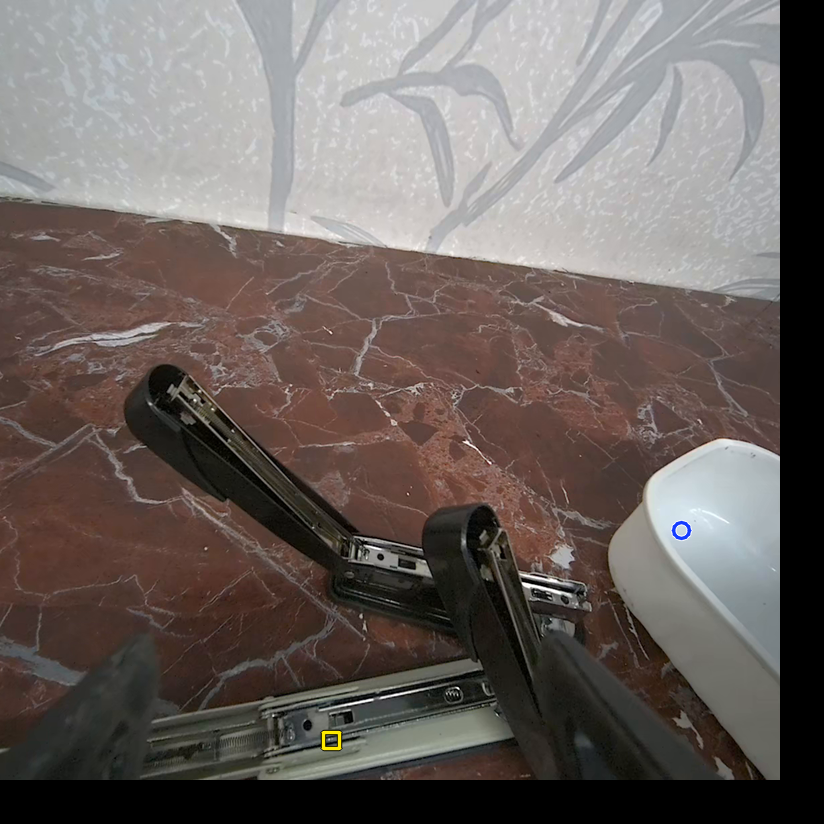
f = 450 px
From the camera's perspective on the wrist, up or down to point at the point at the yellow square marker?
down
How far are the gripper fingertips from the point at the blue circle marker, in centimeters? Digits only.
36.8
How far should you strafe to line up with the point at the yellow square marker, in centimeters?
left 0.5
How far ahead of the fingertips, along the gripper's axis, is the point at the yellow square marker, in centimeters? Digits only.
5.5
